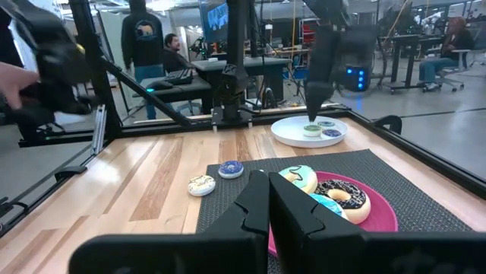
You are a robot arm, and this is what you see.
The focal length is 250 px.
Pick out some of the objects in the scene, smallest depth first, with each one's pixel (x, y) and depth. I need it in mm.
- pink plate: [382, 218], 316 mm
- chocolate sprinkle donut: [358, 199], 331 mm
- dark gray placemat: [414, 211], 348 mm
- pale green frosted donut: [304, 176], 351 mm
- white frosted cookie: [203, 185], 430 mm
- blue frosted cookie: [234, 169], 482 mm
- white round plate: [288, 131], 643 mm
- office chair: [443, 79], 3699 mm

